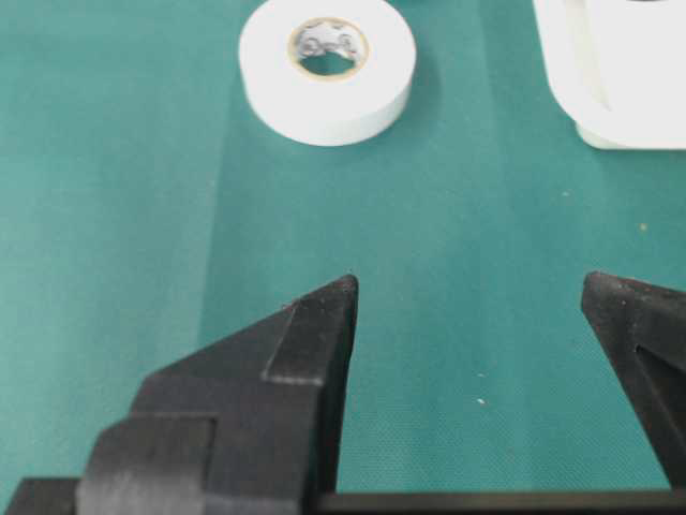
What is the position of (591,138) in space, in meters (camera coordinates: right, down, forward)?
(0.108, -0.055, 0.297)

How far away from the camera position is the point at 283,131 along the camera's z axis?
0.301 metres

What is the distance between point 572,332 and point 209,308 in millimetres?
140

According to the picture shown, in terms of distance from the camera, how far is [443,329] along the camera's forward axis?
26.7 cm

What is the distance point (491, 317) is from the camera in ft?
0.886

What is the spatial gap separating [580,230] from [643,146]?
0.042 metres

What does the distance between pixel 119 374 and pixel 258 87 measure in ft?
0.429

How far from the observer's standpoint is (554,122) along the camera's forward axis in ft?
1.013

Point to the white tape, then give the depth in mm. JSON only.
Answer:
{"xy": [327, 65], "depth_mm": 321}

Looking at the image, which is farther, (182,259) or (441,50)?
(441,50)

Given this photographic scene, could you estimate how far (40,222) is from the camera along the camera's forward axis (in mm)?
282

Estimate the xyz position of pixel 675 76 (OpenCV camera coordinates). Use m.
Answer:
(0.155, -0.088, 0.319)

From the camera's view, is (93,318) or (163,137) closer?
(93,318)

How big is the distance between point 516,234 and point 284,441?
223 millimetres

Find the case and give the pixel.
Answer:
(600, 97)

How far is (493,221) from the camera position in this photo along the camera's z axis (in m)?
0.288

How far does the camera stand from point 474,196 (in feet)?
0.958

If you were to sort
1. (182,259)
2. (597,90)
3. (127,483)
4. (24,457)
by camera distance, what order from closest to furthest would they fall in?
(127,483)
(24,457)
(182,259)
(597,90)

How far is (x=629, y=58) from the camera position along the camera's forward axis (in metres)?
0.323
